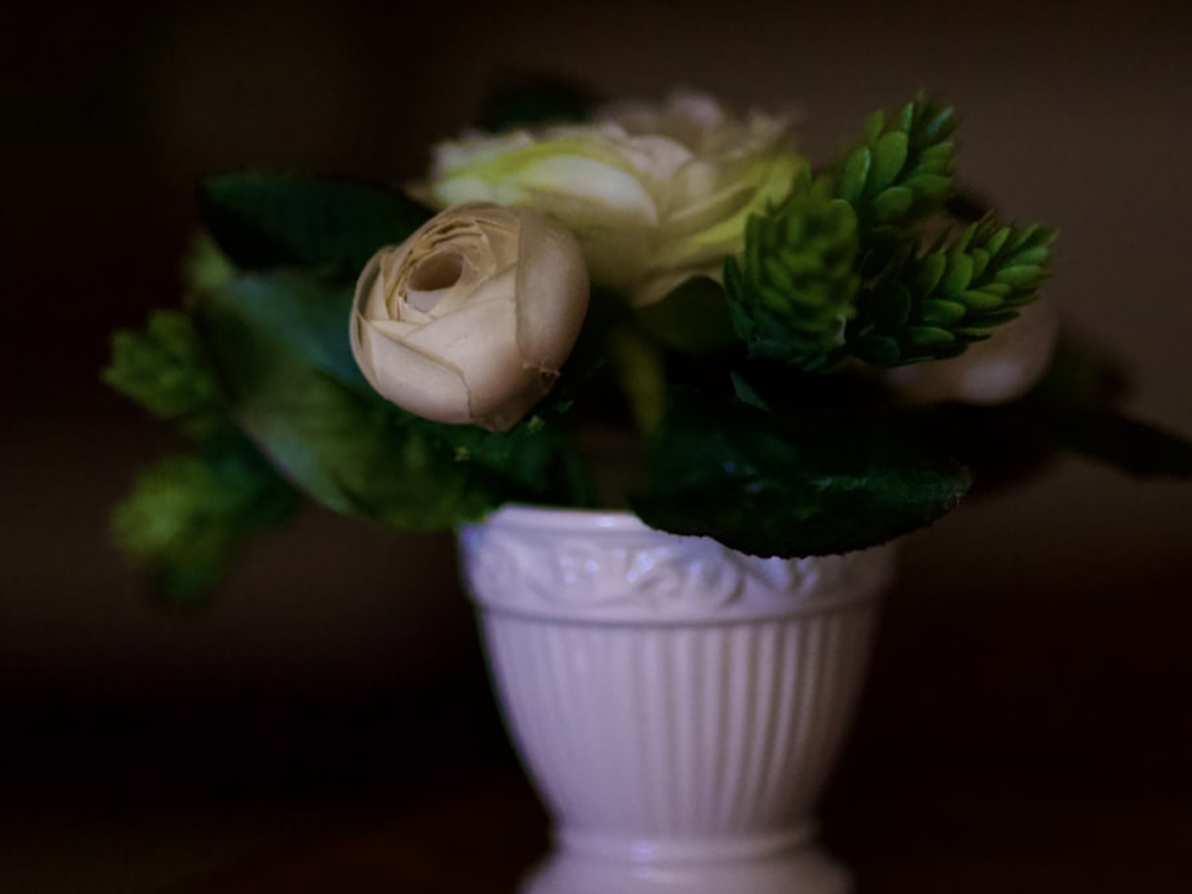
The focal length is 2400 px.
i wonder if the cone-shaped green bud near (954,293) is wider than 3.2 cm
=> no
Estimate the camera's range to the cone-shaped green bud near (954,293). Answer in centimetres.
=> 40.1 cm
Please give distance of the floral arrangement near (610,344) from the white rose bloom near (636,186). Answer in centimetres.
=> 3.3 cm
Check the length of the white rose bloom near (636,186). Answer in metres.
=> 0.064 m
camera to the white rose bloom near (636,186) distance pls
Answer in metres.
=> 0.422 m
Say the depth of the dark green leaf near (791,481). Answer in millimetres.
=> 407 mm
